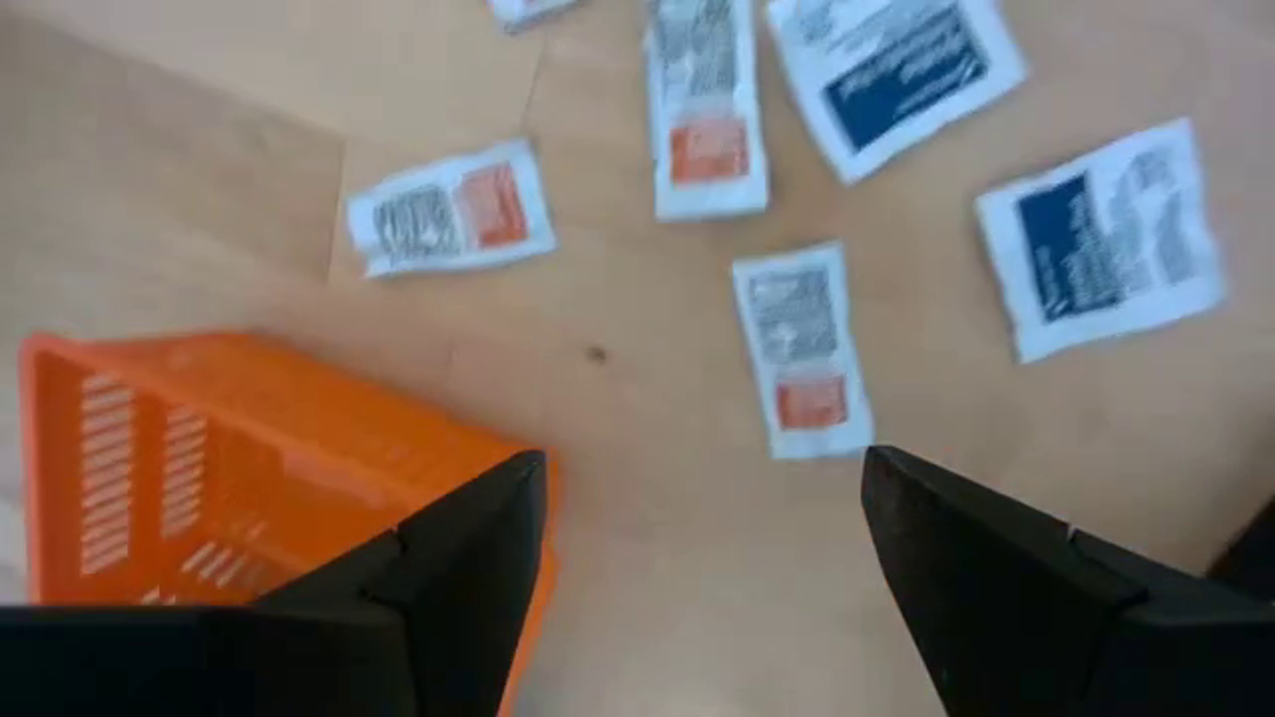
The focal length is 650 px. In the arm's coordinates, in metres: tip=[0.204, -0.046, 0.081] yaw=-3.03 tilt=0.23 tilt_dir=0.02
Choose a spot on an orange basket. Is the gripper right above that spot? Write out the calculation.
Orange basket: pixel (220, 488)
Where the gripper would land: (742, 328)
Offset right in the picture: about -0.196 m
Offset up in the picture: about -0.075 m
Picture right, in the arm's axes = (cos(yaw), sin(yaw)) = (cos(-3.03), sin(-3.03)) = (-0.994, -0.111)
Picture up, in the arm's axes = (-sin(yaw), cos(yaw)) = (0.111, -0.994)
Move = offset right * picture right + offset up * picture up = -0.196 * (-0.994, -0.111) + (-0.075) * (0.111, -0.994) = (0.186, 0.096) m
New position = tip + move = (0.204, -0.046) + (0.186, 0.096) = (0.390, 0.050) m
Distance to move = sqrt(0.186^2 + 0.096^2) = 0.209 m
Lined up (within 0.02 m)? 0.209 >= 0.02, so no
